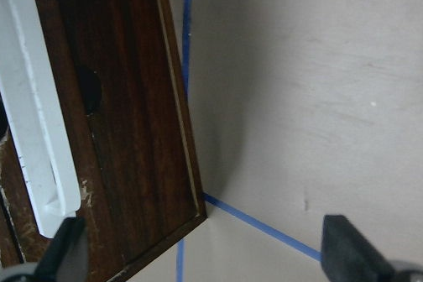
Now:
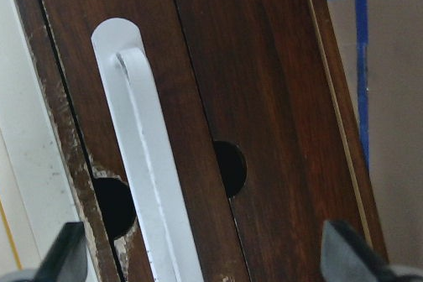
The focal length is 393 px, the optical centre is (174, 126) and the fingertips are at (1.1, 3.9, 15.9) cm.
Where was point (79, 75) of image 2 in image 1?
out of view
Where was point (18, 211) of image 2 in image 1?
out of view
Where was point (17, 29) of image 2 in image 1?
out of view
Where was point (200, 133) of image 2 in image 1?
[64, 57]
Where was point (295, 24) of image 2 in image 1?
out of view
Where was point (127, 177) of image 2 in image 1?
[0, 90]
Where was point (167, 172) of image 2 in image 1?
[47, 81]
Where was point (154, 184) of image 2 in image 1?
[35, 90]
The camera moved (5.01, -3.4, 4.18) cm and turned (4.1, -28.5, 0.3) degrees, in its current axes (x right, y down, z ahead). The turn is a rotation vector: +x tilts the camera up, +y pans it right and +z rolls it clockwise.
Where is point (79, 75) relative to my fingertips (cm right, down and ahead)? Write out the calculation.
In image 1: out of view, so can't triangulate
Depth by eye ≈ 23.2 cm
Right of the camera = (x − centre x) × depth ÷ focal length = (79 − 174) × 23.2 ÷ 393 = -5.6 cm
Down from the camera = (y − centre y) × depth ÷ focal length = (75 − 126) × 23.2 ÷ 393 = -3.0 cm
From the fingertips = (right, down, depth) − fingertips = (-5.6, -3.0, 23.2) − (1.1, 3.9, 15.9) = (-6.7, -6.9, 7.3) cm
Between the fingers? no
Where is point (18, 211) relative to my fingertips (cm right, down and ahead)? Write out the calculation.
In image 1: out of view, so can't triangulate
Depth by eye ≈ 22.6 cm
Right of the camera = (x − centre x) × depth ÷ focal length = (18 − 174) × 22.6 ÷ 393 = -9.0 cm
Down from the camera = (y − centre y) × depth ÷ focal length = (211 − 126) × 22.6 ÷ 393 = 4.9 cm
From the fingertips = (right, down, depth) − fingertips = (-9.0, 4.9, 22.6) − (1.1, 3.9, 15.9) = (-10.1, 1.0, 6.7) cm
Between the fingers? no
